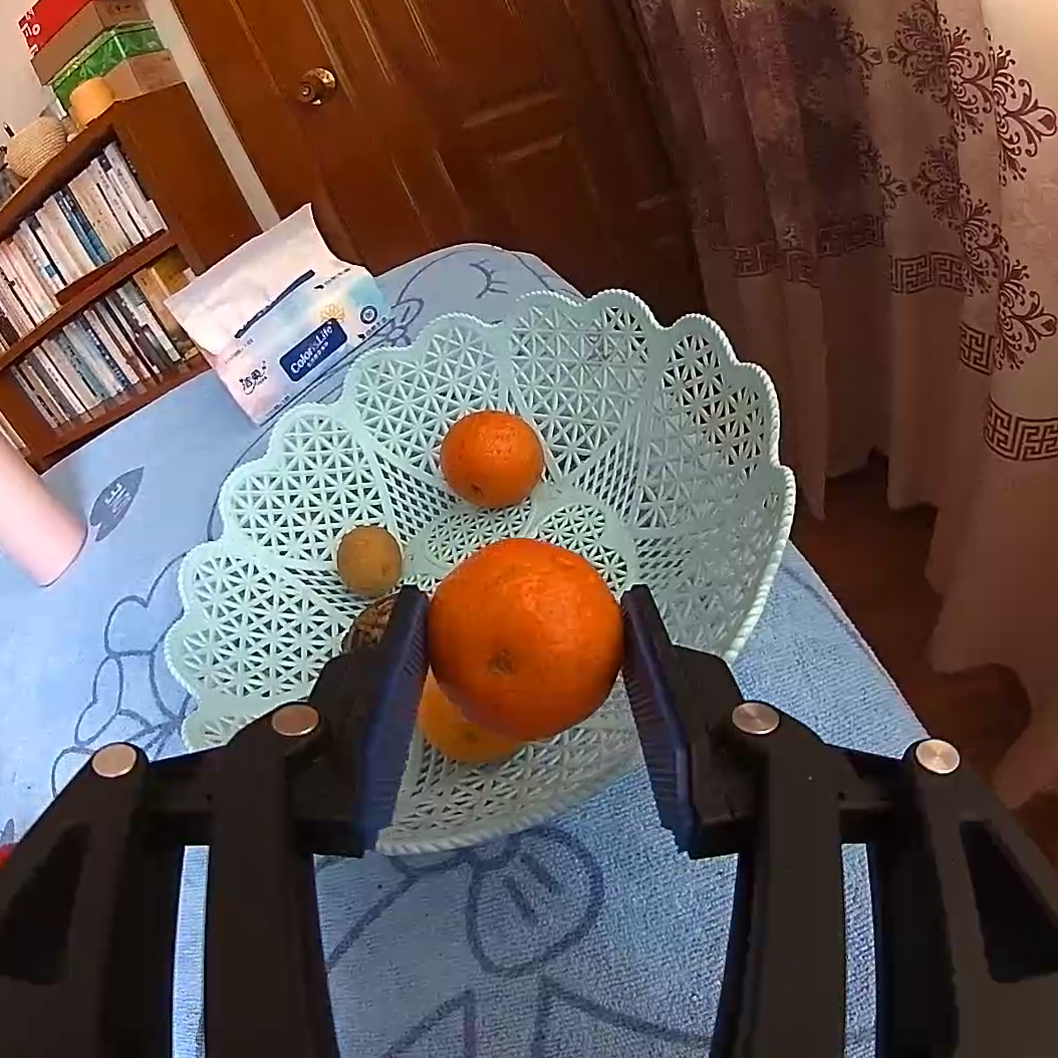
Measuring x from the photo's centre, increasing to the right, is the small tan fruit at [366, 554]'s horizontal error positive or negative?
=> Negative.
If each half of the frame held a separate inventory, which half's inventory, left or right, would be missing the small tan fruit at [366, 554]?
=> Right.
